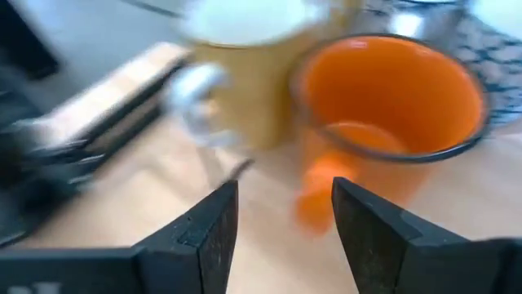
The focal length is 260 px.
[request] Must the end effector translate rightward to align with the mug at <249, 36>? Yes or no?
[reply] No
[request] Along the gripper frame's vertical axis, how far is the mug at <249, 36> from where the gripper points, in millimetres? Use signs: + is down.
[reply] -62
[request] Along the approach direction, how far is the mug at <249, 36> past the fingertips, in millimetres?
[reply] 74
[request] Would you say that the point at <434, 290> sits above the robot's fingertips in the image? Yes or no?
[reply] No
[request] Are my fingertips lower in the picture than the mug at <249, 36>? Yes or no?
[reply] Yes
